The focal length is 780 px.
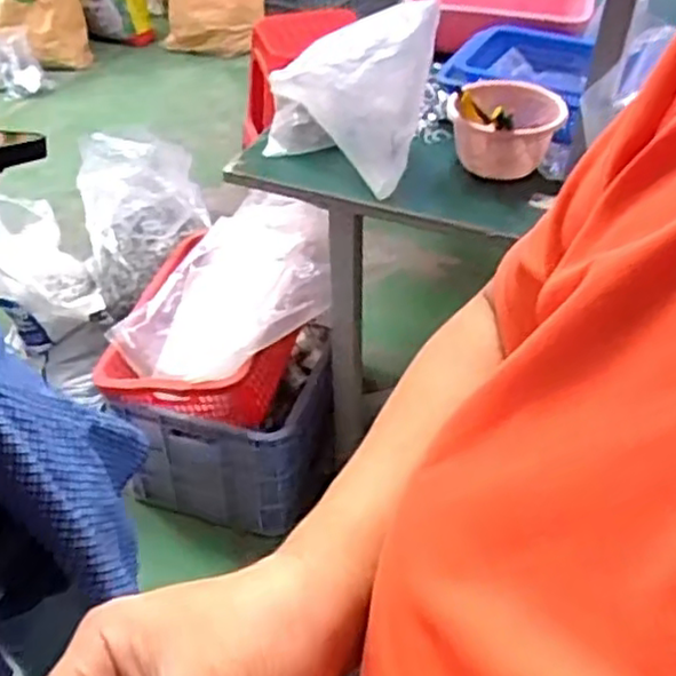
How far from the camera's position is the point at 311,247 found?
1.34 meters

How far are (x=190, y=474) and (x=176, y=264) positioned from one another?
0.39 meters

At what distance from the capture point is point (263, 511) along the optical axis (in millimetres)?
1393

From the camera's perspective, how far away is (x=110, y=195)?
4.955ft

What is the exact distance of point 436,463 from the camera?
26.2 cm

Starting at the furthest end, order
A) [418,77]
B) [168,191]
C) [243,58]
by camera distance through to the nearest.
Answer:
1. [243,58]
2. [168,191]
3. [418,77]

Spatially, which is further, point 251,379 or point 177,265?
point 177,265

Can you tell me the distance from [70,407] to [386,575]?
18.06 inches

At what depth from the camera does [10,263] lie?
1488mm

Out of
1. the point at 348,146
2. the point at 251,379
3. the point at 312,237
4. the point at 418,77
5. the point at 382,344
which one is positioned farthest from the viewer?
the point at 382,344

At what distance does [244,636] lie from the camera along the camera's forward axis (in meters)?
0.24

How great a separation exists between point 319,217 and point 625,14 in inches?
25.47

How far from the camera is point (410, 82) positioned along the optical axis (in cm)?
92.1

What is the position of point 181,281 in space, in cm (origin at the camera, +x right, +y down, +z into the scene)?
(-29.3, -10.5, 143.6)

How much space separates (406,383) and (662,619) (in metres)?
0.20

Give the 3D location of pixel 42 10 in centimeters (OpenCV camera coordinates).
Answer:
(-91.0, -100.9, 231.5)

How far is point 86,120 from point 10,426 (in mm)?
1757

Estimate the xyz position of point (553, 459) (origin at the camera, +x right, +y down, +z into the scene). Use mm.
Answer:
(59, 33, 221)

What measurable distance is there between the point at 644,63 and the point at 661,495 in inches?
30.02

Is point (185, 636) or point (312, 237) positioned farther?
point (312, 237)

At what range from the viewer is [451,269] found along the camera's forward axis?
6.094 ft

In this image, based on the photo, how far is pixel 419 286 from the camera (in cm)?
184.1

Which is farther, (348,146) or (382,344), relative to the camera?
(382,344)
